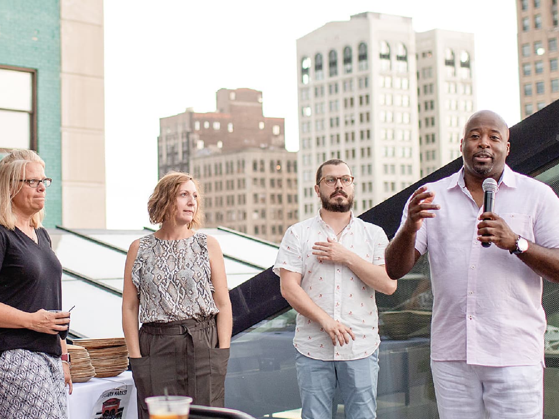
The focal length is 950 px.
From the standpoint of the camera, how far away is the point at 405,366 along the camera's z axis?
19.8 feet

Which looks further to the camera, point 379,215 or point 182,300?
point 379,215

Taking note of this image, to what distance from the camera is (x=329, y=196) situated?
219 inches

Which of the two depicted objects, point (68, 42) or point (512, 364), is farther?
point (68, 42)

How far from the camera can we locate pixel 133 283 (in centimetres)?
529

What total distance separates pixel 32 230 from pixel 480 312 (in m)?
2.11

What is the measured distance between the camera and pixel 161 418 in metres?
2.36

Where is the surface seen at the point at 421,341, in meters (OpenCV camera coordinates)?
(0.87, 0.81, 6.00)

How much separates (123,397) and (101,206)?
38.4 ft

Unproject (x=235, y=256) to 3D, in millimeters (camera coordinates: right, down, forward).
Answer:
(-531, 558, 11350)

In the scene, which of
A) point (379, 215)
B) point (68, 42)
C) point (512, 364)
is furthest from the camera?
point (68, 42)

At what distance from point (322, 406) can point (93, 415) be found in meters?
1.32

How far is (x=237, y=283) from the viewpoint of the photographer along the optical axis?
10.2 m

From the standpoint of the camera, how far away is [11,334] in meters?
4.24

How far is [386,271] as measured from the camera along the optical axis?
5128 millimetres

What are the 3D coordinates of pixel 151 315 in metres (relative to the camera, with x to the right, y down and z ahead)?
(-0.69, 0.57, 5.14)

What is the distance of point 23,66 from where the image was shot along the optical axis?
16.0 m

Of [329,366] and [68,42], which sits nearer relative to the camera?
[329,366]

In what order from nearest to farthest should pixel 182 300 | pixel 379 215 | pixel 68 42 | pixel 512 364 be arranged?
pixel 512 364, pixel 182 300, pixel 379 215, pixel 68 42

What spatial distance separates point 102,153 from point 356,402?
41.1 ft

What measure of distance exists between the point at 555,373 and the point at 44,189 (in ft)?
9.95

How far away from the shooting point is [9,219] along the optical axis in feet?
14.2

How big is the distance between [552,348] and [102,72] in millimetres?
13131
